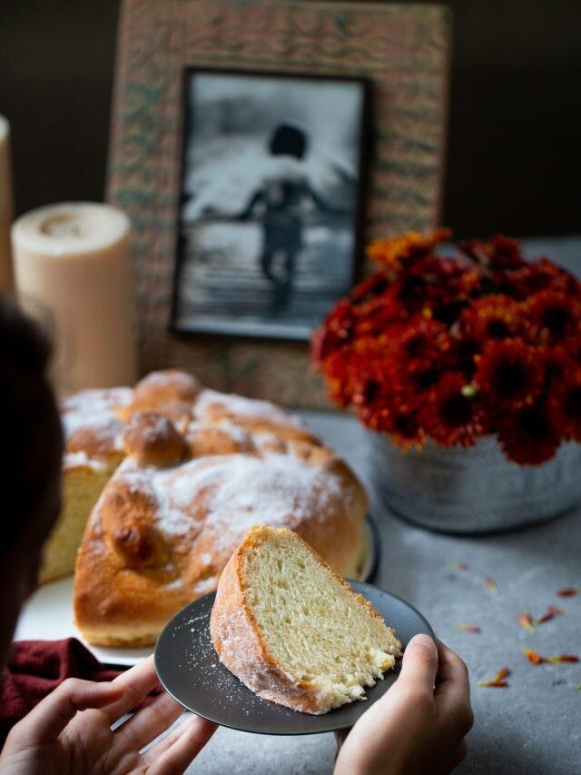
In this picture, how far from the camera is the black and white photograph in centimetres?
120
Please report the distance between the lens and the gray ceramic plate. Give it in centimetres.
80
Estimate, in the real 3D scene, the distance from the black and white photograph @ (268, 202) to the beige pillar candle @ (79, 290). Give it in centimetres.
17
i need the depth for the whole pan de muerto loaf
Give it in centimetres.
95
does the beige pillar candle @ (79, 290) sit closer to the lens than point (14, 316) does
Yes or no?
No.
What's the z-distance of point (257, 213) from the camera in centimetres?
120
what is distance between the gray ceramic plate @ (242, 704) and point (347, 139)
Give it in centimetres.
53
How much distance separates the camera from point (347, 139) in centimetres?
118
